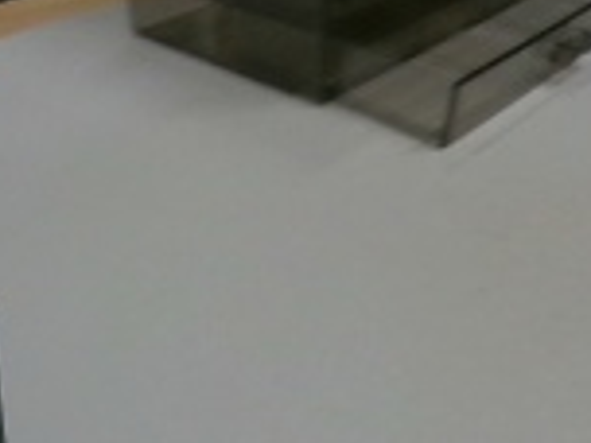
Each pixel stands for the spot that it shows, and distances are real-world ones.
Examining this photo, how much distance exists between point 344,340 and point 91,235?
10.9 cm

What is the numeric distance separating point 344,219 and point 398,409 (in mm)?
103

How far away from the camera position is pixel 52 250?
0.311 metres

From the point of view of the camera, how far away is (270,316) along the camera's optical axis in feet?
0.918

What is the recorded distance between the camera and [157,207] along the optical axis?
33.6 centimetres

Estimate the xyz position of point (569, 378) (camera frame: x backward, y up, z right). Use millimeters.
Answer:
(-255, -49, 86)

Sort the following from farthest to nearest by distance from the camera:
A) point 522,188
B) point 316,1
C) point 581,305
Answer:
point 316,1, point 522,188, point 581,305

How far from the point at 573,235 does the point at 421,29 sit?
0.175m

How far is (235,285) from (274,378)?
0.162 ft

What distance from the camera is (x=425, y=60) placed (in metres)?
0.457

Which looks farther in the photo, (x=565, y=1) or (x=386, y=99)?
(x=565, y=1)

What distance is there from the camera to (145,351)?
0.872 ft

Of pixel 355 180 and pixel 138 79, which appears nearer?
pixel 355 180

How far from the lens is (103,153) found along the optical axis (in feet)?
1.223

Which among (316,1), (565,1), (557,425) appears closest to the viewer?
(557,425)

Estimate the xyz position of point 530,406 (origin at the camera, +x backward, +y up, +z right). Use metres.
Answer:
(-0.246, -0.055, 0.071)

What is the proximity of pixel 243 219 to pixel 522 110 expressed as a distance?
0.537 feet

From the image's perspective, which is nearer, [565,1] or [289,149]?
[289,149]

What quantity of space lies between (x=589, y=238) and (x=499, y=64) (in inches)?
4.02

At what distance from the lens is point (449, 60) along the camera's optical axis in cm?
45.8

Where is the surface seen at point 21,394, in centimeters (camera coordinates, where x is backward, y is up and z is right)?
(-25.0, -5.1, -8.1)

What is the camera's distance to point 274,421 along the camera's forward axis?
24.0 centimetres

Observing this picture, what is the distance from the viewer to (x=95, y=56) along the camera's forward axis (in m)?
0.458
